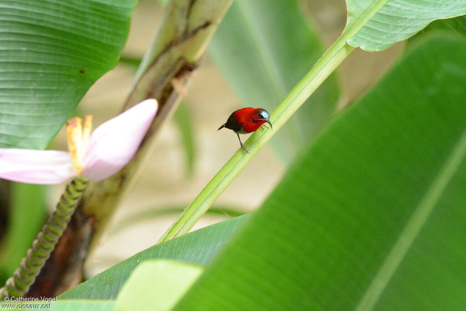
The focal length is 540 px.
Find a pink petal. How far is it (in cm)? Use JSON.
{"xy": [118, 140], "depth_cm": 78.9}
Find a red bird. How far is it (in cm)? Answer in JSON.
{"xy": [246, 121], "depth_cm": 84.2}
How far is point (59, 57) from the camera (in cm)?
93.5
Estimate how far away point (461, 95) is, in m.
0.54
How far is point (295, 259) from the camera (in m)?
0.55
